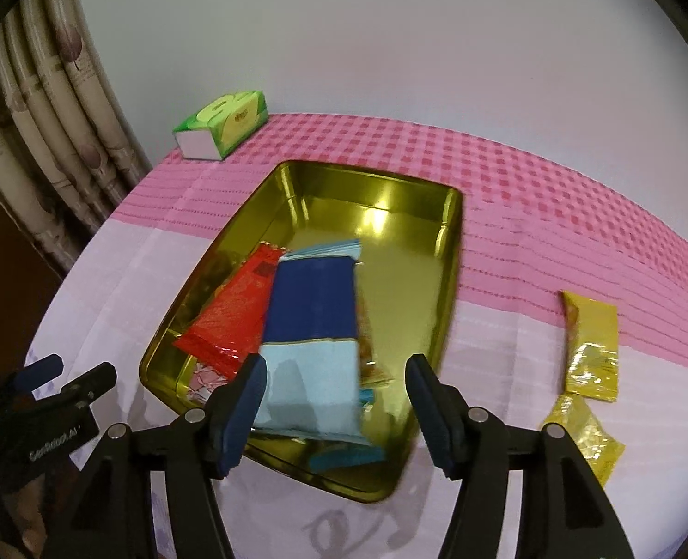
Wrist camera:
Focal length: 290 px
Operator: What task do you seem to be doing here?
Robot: I seem to be moving small packets into or out of a tray.
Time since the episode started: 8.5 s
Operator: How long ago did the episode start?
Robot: The episode started 8.5 seconds ago.
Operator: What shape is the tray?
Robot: Rectangular with rounded corners
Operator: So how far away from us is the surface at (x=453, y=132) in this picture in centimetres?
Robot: 36.6 cm
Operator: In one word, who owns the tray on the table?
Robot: Unknown
